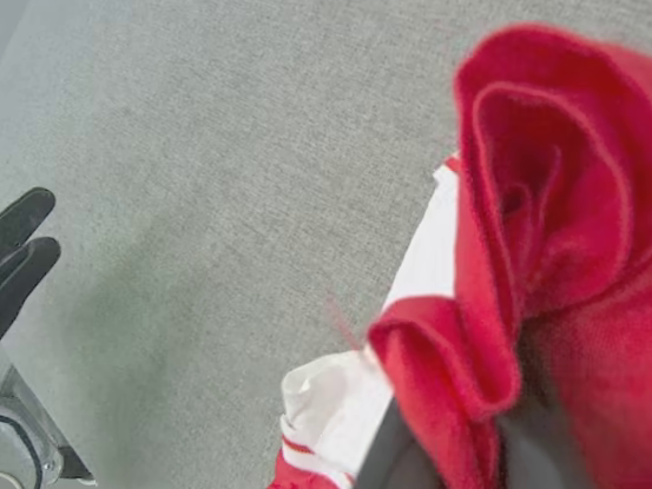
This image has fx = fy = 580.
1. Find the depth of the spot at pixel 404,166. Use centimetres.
The depth is 21.3cm.
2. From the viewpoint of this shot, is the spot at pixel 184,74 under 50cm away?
Yes.
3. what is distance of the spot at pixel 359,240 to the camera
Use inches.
I'd say 8.5in.
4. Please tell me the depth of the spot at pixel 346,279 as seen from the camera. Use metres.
Maybe 0.215m.
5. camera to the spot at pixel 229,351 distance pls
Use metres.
Roughly 0.248m from the viewpoint.
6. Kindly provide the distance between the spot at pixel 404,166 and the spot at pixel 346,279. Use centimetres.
My estimate is 4.7cm.
